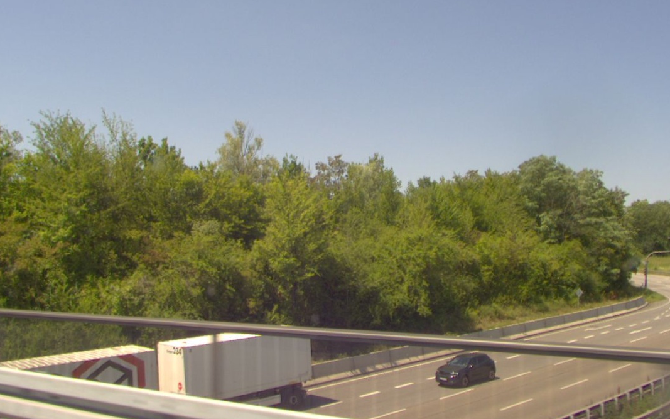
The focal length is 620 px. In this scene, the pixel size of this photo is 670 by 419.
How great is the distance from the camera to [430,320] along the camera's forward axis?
48.6 metres

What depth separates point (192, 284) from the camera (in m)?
37.7

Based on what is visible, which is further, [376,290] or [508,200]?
[508,200]

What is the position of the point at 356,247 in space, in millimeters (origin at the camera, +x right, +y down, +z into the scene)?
(1478, 2553, 43135)

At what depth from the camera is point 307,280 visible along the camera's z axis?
41.2 meters

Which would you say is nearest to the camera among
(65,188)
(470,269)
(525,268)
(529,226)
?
(65,188)

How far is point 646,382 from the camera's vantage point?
116 feet

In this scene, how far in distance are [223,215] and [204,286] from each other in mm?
6953

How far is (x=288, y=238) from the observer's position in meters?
38.1

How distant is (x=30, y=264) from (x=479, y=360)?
25.8 meters

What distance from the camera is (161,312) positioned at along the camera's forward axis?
3305 centimetres

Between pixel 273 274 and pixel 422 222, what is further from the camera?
pixel 422 222

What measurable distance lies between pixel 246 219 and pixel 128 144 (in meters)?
9.57

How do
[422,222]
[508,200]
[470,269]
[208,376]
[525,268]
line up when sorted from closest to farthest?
[208,376] → [422,222] → [470,269] → [525,268] → [508,200]

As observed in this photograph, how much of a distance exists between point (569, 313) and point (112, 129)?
1764 inches

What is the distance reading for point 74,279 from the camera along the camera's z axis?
34.5m

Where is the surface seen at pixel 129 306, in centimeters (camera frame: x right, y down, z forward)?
(-1152, 523, 3350)

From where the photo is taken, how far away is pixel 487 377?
3763cm

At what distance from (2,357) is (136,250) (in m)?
33.8

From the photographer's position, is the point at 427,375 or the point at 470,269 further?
the point at 470,269

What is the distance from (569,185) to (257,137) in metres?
36.9

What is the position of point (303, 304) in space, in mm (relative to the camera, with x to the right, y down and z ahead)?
(-2166, 6245, 41900)

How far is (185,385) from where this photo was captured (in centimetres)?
2765
